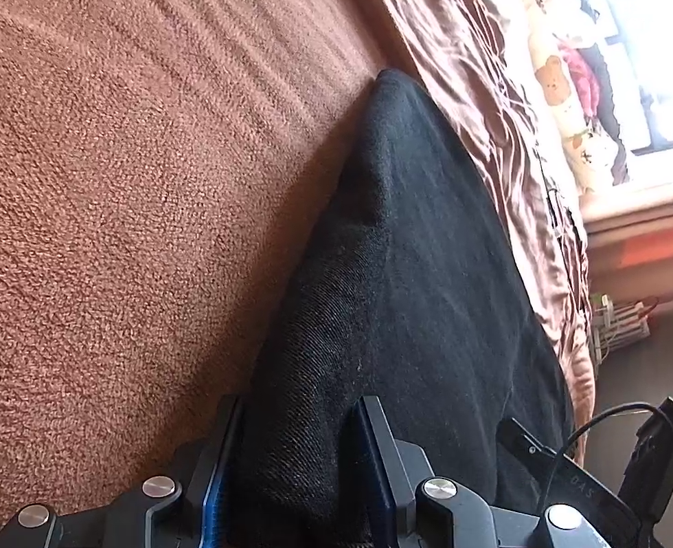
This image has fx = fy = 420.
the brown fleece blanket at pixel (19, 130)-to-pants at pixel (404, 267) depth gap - 12.7 centimetres
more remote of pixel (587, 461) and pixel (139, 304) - pixel (587, 461)
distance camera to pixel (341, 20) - 26.2 centimetres
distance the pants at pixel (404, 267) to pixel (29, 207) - 16.6 centimetres
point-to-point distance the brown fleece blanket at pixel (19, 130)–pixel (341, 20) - 24.6 centimetres
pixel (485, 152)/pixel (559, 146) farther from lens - pixel (559, 146)
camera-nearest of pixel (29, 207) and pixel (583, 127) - pixel (29, 207)
